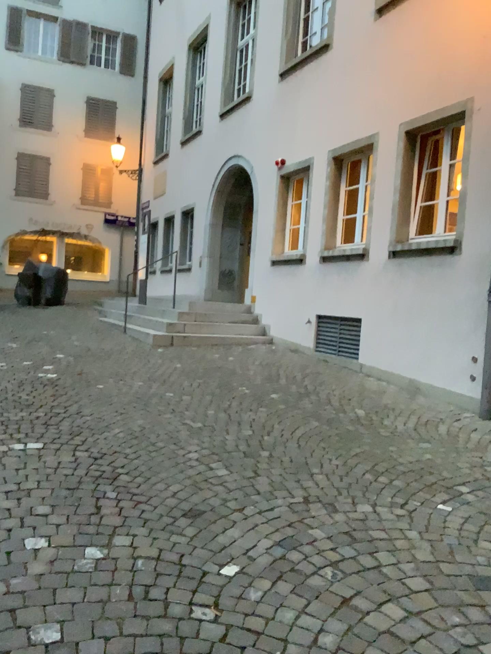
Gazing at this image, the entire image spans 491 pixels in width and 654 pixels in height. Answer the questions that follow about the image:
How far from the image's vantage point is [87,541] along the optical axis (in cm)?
248

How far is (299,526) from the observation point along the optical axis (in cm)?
280

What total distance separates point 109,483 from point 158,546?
743 mm

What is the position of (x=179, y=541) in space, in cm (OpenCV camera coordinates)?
(-31, 104, 256)

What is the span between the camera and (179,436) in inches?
159

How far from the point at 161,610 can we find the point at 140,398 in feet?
9.63

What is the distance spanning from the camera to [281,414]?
475 centimetres

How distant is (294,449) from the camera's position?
3930 mm

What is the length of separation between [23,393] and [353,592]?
3456mm

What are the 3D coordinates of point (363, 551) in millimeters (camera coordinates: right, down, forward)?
(564, 1105, 2592)

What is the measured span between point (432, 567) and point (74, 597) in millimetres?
1568

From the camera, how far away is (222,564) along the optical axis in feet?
7.87

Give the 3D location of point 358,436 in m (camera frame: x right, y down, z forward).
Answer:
(0.90, 0.92, 4.30)

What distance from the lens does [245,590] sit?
7.31ft

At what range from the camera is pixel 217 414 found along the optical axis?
4637mm

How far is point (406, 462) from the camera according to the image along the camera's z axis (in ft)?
12.5

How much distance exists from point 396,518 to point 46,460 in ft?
6.89
